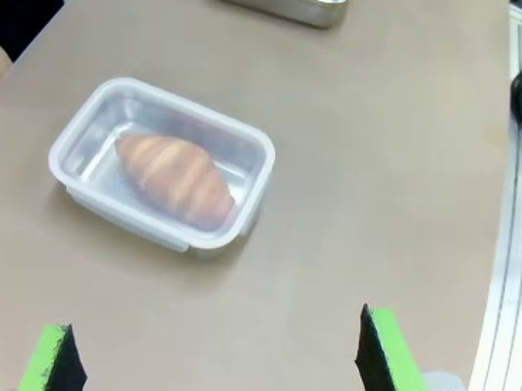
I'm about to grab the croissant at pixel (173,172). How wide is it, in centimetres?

7.0

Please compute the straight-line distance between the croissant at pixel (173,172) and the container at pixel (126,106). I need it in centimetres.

10.6

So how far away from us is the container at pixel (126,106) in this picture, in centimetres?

53.2

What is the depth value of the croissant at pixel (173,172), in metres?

0.473

